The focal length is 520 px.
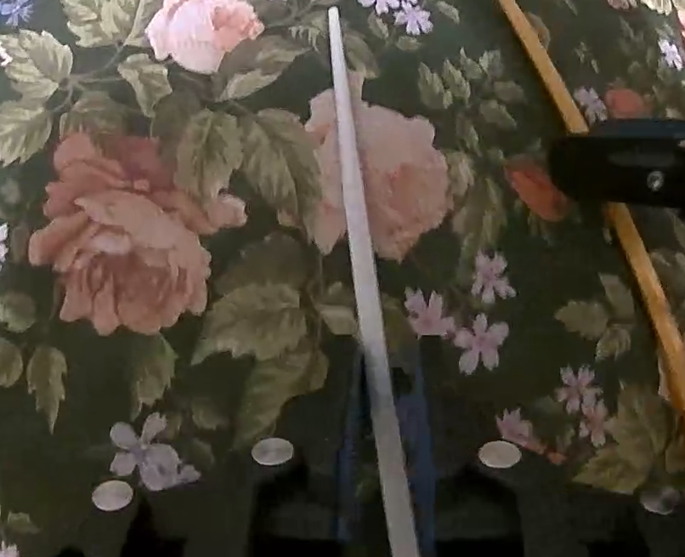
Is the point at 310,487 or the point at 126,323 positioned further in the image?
the point at 126,323

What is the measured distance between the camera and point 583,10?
16.6cm

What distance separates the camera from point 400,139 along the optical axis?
0.140m

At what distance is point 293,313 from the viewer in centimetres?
13.2

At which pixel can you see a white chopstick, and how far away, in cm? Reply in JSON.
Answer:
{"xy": [379, 355], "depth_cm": 12.5}

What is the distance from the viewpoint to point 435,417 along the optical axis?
9.4cm

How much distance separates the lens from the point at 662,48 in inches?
6.96

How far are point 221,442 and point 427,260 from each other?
7.1 centimetres

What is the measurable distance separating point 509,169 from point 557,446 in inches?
3.18

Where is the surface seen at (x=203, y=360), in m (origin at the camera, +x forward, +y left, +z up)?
(0.126, 0.035, -0.021)

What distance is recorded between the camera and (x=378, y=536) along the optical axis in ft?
0.404

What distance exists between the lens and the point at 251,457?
0.276 feet

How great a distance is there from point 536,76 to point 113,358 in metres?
0.149

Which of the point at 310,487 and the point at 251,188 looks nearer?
the point at 310,487

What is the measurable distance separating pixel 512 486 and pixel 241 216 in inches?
3.65

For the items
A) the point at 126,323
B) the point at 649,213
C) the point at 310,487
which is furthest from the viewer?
the point at 649,213

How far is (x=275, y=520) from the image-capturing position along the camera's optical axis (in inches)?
2.96

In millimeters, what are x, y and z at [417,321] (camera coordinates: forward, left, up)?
(135, -20, -11)
